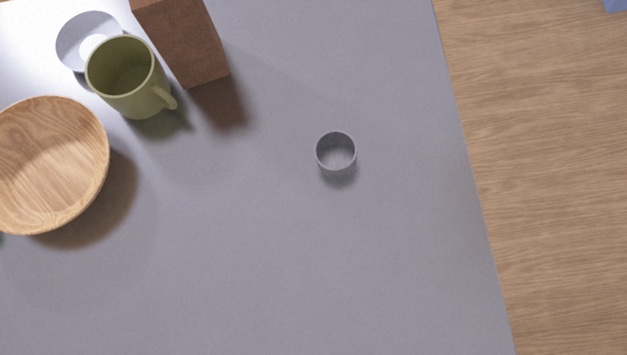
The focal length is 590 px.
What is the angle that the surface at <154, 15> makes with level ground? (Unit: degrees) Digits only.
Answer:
90
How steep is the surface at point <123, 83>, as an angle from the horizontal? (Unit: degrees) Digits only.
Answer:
0
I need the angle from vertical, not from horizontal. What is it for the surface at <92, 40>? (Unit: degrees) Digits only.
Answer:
90
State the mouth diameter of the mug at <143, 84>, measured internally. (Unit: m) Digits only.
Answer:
0.083
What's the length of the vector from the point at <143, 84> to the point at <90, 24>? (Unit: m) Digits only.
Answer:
0.192
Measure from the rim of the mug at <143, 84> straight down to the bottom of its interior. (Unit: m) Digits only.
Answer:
0.069
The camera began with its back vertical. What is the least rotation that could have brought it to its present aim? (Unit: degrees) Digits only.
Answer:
71
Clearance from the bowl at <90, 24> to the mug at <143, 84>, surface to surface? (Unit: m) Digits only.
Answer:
0.011
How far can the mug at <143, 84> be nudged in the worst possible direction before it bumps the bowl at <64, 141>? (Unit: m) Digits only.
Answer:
0.019
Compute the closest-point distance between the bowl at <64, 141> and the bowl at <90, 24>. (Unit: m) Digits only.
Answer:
0.053
